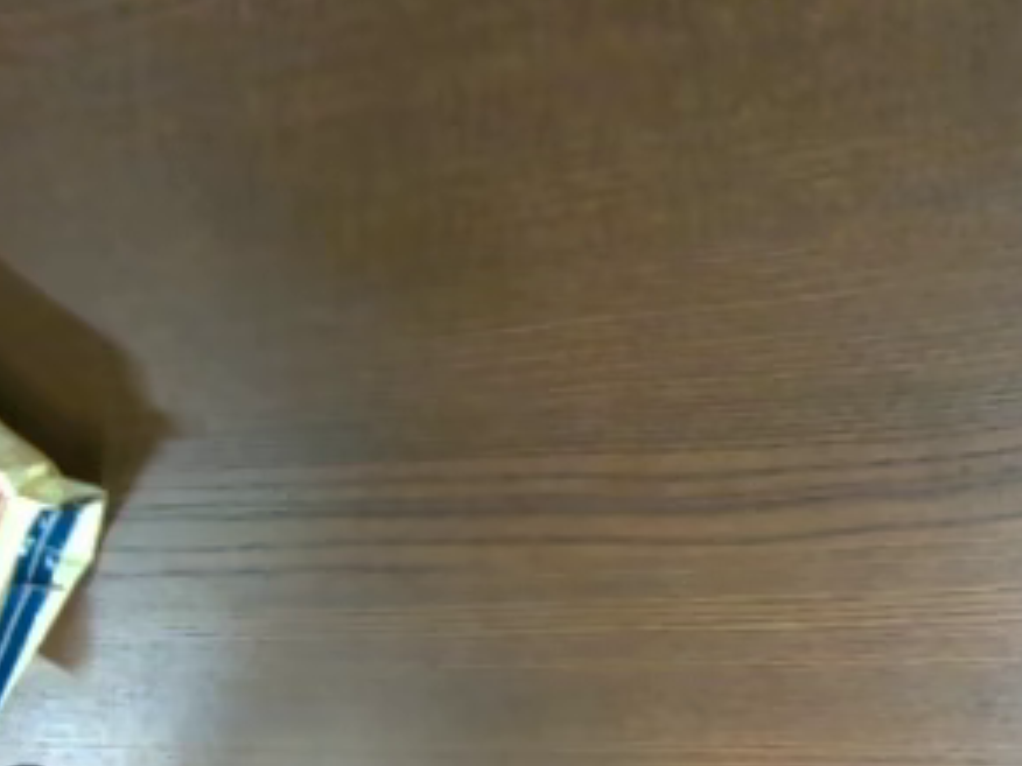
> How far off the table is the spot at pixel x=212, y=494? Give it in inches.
0.0 in
